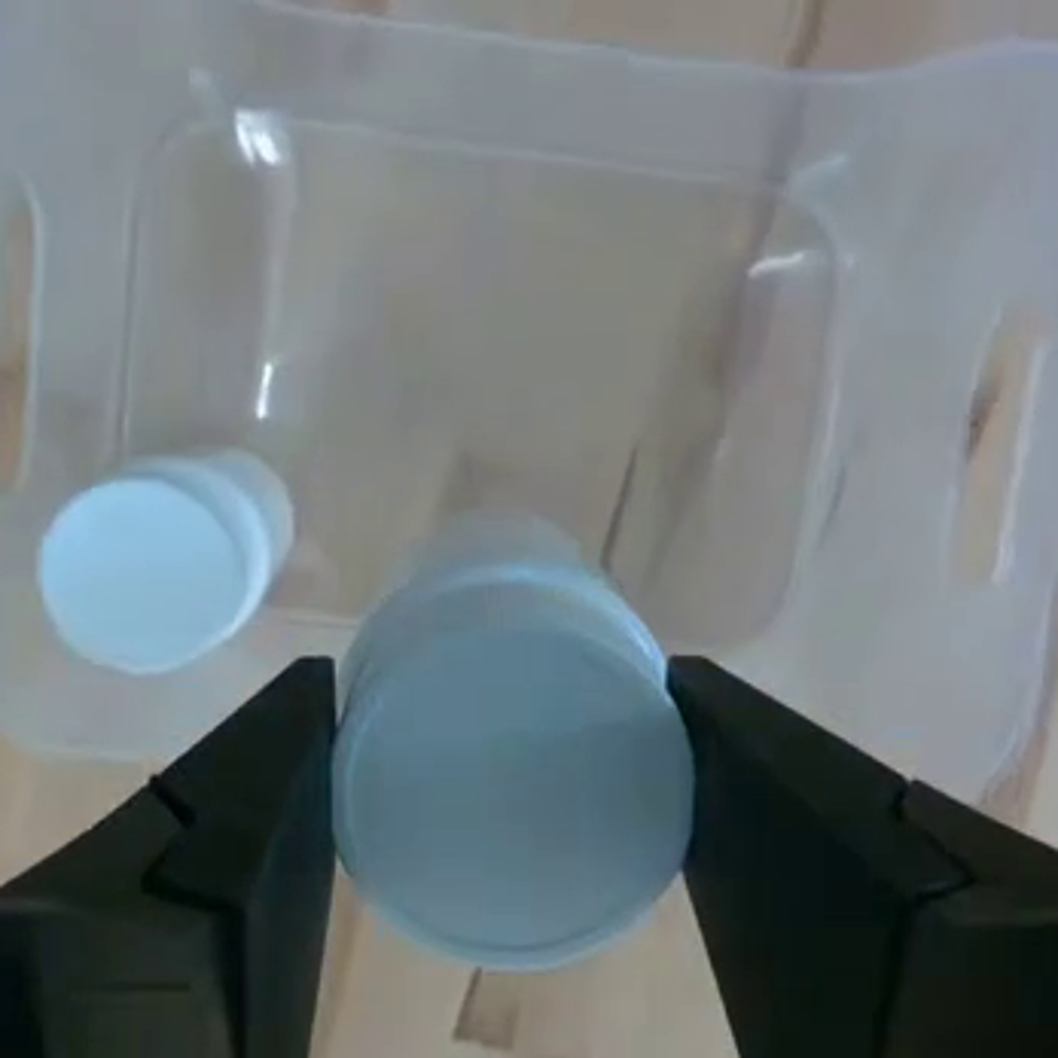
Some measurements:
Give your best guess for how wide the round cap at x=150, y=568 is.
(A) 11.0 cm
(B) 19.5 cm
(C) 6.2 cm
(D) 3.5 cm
D
